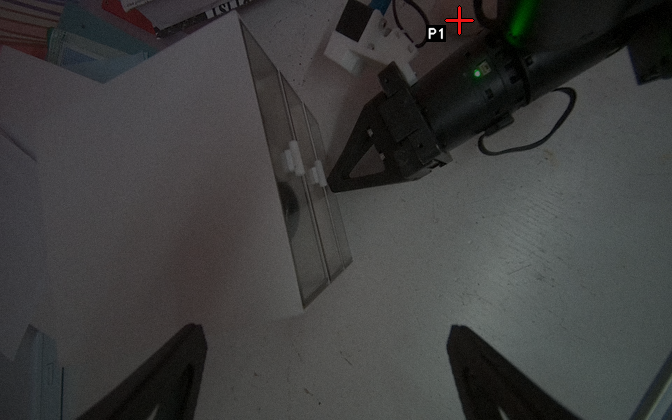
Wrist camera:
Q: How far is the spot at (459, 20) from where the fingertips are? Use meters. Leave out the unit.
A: 0.287
